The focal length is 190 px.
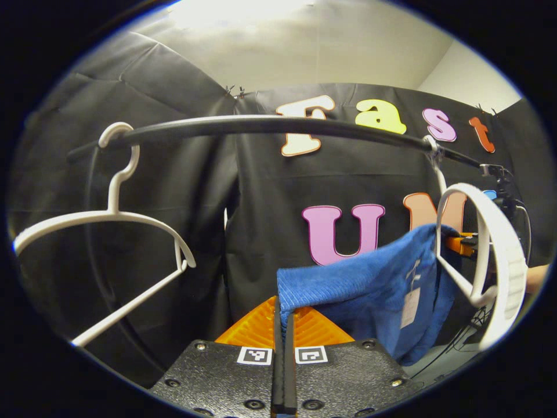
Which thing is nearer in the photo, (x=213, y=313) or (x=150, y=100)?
(x=150, y=100)

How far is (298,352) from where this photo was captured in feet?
0.193

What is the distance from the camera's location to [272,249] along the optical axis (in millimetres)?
713

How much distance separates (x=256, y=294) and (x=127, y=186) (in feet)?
2.191

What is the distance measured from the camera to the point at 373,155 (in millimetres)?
607

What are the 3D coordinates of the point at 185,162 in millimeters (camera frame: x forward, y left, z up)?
(522, 297, 167)

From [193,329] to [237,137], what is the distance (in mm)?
926

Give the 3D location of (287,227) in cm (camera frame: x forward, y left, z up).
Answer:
(69.9, -3.4, -8.1)

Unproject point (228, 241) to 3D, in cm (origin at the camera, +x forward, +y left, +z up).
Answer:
(77.0, 21.5, -16.0)

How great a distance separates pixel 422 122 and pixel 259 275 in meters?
1.058

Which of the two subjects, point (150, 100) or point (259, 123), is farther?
point (150, 100)

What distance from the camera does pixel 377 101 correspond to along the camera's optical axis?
617 mm

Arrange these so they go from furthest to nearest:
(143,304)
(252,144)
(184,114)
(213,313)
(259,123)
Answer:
(252,144)
(213,313)
(184,114)
(143,304)
(259,123)

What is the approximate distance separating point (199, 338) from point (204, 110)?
1012 millimetres

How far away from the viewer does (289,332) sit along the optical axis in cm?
8.3

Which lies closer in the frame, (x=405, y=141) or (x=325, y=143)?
(x=405, y=141)

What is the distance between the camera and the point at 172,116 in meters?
0.451

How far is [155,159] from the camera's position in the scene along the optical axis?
0.411m

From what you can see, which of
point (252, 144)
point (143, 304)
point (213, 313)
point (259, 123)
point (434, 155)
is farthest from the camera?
point (252, 144)

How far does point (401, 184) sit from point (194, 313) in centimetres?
91.0

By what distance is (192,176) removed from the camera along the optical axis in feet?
1.810

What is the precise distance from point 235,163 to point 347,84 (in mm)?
720

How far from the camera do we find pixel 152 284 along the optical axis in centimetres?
36.9
